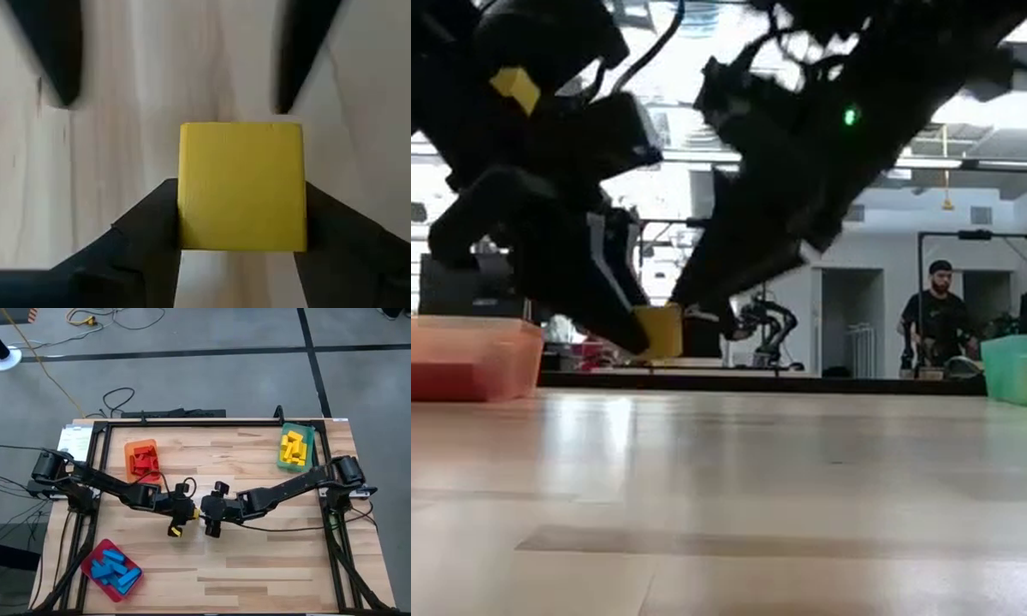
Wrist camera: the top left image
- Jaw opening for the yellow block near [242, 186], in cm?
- about 2.9 cm
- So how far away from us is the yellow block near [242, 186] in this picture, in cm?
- about 8.7 cm
